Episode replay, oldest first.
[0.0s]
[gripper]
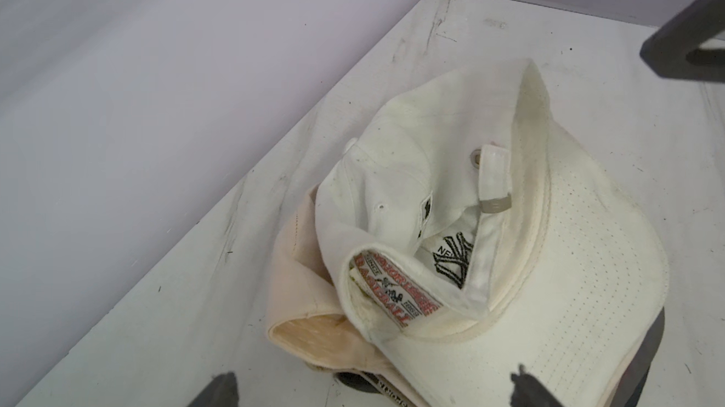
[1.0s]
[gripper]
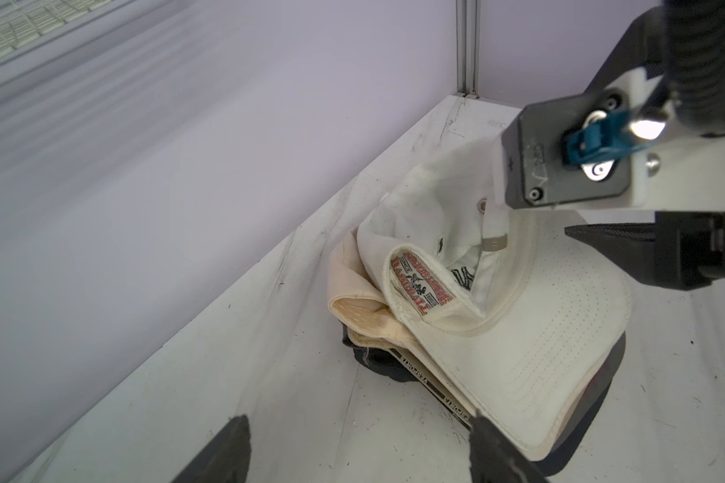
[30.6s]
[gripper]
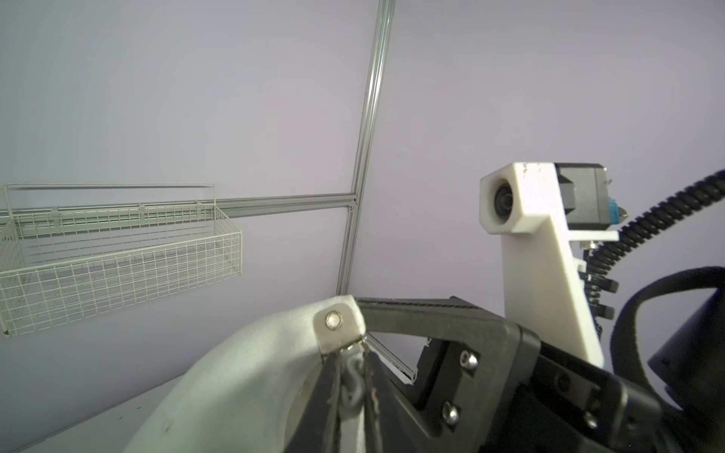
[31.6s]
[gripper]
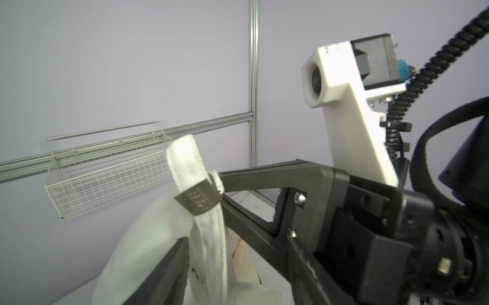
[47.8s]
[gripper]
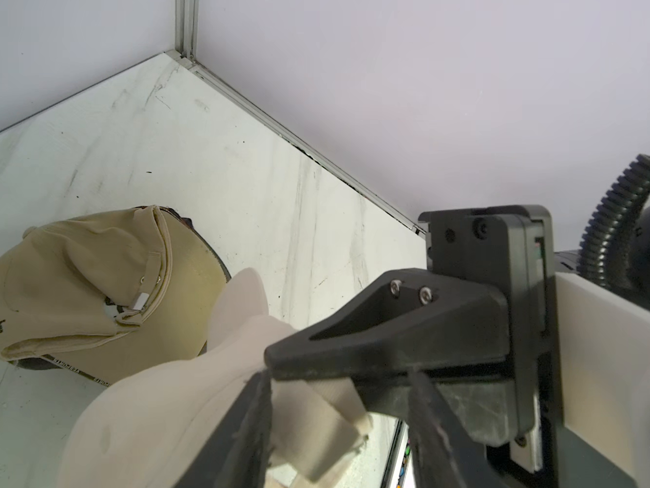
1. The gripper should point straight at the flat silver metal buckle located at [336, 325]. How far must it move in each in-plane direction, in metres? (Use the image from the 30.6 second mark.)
0.008 to the left and 0.003 up
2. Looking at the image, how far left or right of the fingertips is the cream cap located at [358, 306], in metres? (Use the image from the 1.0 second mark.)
0.003 to the left
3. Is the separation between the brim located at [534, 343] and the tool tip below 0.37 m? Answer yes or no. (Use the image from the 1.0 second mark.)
Yes.
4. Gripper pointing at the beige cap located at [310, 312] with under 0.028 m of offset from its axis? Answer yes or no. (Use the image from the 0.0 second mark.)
No.
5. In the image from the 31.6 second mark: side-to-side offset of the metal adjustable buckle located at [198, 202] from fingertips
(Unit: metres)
0.022 to the left
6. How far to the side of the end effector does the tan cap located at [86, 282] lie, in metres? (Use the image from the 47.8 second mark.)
0.305 to the left
